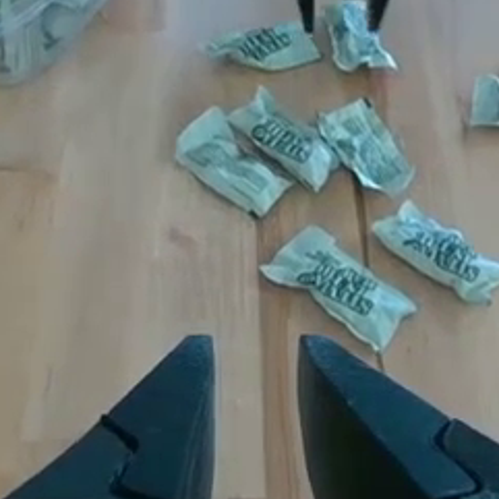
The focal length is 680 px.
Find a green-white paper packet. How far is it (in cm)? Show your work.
Location: (313, 268)
Endpoints: (287, 247), (393, 332)
Span in the image = sqrt((393 - 287)^2 + (332 - 247)^2) = 136 px
Real span: about 5.4 cm
Depth = focal length * real span / span in the image = 680 * 5.4 / 136 = 27.0 cm
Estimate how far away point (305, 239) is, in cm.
28.0
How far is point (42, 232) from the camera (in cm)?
28.7
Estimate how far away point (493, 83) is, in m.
0.32
